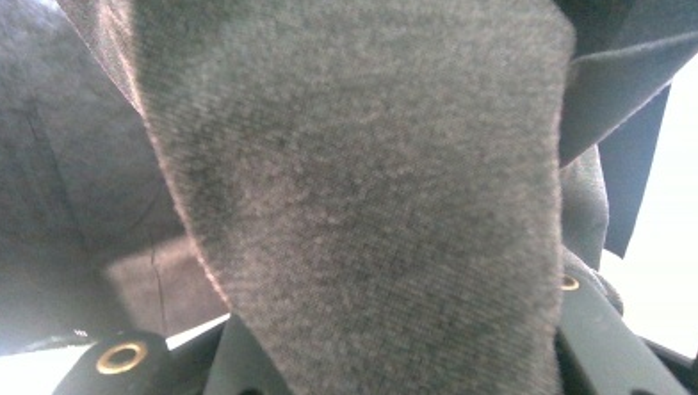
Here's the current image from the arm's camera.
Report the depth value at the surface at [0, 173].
Roughly 30.0 inches.
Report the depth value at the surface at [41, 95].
Roughly 29.8 inches.
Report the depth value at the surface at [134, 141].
Roughly 34.5 inches.
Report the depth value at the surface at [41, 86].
Roughly 29.7 inches.
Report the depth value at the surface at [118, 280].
Roughly 37.6 inches.
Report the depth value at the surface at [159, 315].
Roughly 40.7 inches.
